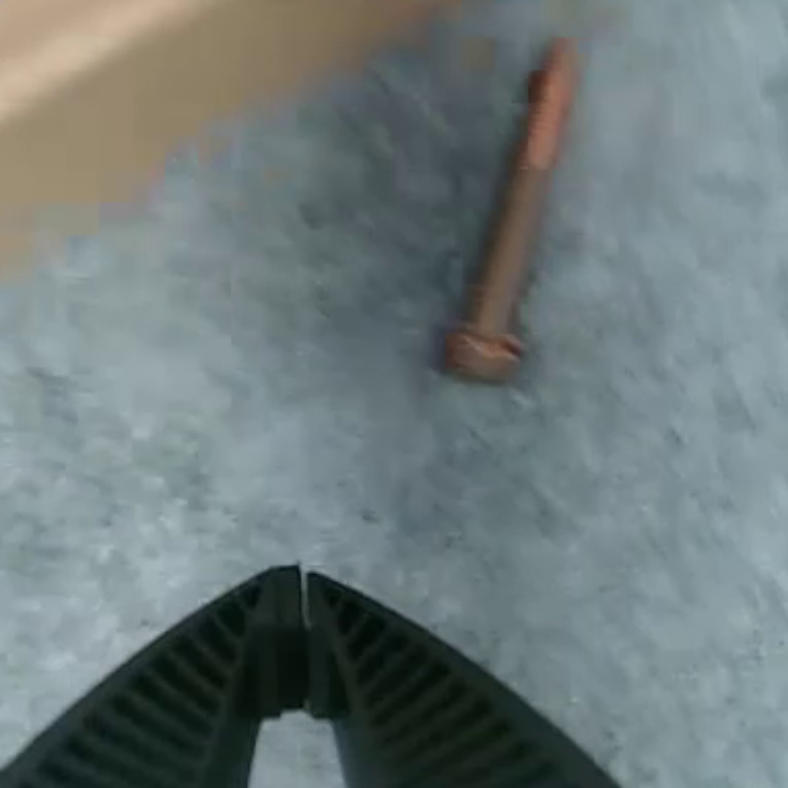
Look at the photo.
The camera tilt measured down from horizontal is 87°.
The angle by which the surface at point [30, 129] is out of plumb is 0°.
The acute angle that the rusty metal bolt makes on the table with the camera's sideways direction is 77°.
